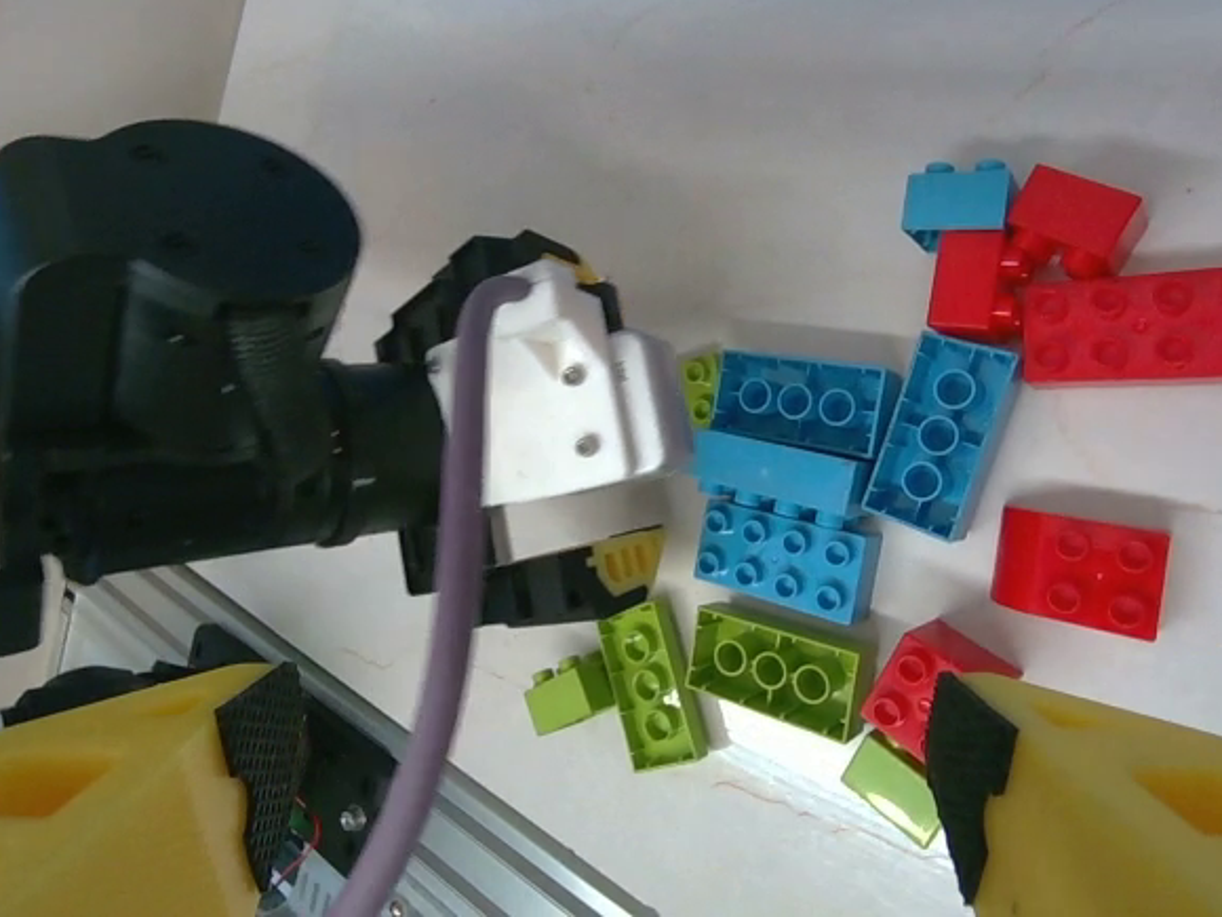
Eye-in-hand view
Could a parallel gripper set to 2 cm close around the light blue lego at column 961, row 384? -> No
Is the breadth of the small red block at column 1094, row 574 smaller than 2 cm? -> No
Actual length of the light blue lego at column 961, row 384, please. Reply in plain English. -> Measured end to end, the light blue lego at column 961, row 384 is approximately 6.3 cm.
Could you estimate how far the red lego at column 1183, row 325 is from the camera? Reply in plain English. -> The red lego at column 1183, row 325 sits 23.5 cm from the camera.
